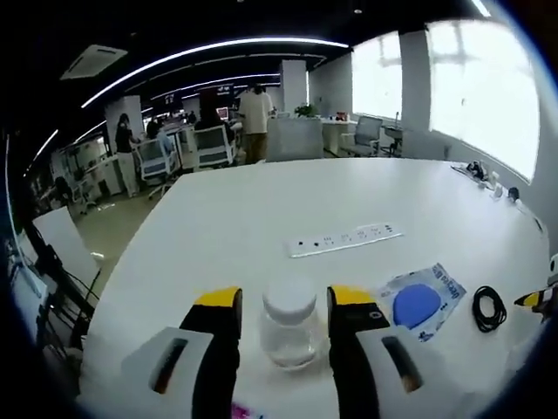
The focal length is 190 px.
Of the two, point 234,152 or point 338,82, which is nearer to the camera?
point 234,152

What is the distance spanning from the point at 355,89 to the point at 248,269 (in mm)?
4701

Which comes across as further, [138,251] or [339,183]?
[339,183]

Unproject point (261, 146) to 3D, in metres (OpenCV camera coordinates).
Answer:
(-0.345, -0.891, 2.585)

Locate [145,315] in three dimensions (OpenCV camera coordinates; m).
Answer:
(-0.256, 0.197, 0.216)

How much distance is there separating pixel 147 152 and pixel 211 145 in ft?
3.35

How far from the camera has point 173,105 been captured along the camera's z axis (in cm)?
241.3

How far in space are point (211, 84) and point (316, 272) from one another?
21.179ft

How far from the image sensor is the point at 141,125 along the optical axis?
3450mm

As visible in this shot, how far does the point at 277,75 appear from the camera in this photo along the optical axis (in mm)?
5136

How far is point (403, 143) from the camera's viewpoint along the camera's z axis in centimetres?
119.4

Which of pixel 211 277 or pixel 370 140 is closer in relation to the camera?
pixel 211 277

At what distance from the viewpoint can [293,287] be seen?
10.6cm

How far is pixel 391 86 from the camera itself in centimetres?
242.3

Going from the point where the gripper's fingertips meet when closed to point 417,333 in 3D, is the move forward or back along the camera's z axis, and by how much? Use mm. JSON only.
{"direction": "forward", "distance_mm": 51}

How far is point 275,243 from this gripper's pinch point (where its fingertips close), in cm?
27.4

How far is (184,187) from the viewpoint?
69.3 centimetres

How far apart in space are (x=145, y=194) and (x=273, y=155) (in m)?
2.61

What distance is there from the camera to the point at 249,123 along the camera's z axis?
236.0 centimetres

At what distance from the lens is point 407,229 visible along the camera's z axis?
40.5 centimetres

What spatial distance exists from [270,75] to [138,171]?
5.09 meters

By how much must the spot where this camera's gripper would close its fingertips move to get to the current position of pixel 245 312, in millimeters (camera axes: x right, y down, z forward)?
(-61, 116, 129)

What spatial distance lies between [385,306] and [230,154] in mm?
2369

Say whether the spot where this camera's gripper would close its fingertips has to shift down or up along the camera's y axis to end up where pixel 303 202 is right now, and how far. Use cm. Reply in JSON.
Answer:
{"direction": "up", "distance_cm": 6.5}

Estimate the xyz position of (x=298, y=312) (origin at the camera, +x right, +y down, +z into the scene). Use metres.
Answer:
(0.007, 0.059, 0.092)

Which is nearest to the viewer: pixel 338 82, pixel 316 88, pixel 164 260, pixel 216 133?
pixel 164 260

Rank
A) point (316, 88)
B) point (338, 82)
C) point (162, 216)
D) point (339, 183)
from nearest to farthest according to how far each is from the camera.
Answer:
point (162, 216) → point (339, 183) → point (338, 82) → point (316, 88)
